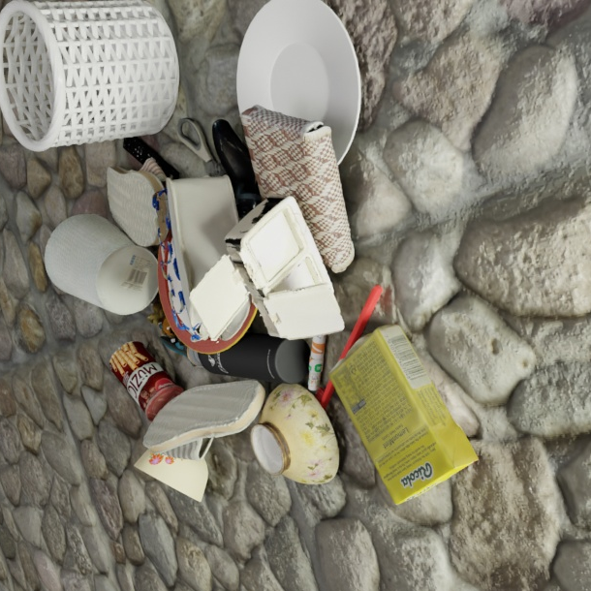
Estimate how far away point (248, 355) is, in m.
1.17
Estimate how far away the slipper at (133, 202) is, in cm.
128.5
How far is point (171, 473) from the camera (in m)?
1.34
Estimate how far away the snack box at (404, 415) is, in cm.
100.2
